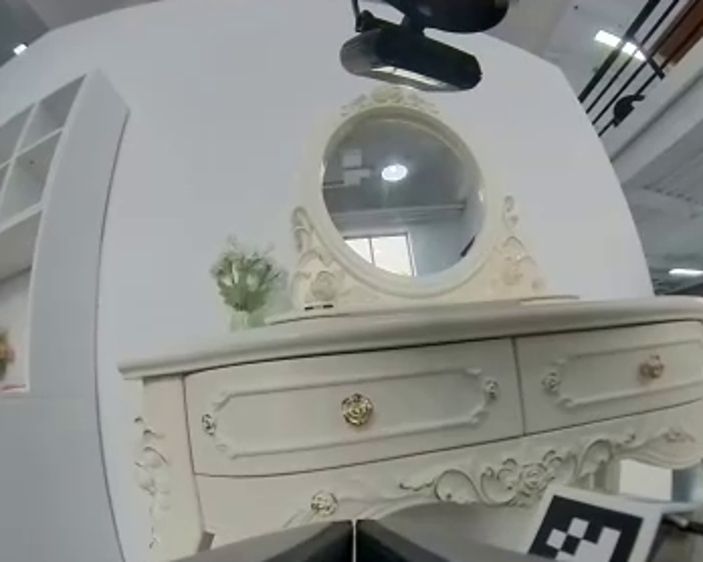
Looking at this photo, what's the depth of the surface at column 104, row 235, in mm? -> The depth is 916mm.
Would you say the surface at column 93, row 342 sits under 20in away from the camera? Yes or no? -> No.
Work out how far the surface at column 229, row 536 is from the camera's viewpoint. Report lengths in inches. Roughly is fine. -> It's 10in away.
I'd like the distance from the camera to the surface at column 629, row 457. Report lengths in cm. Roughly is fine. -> That's 28cm.
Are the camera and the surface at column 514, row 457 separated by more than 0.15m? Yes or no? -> Yes.
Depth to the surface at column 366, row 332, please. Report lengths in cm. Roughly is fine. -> It's roughly 32cm from the lens.
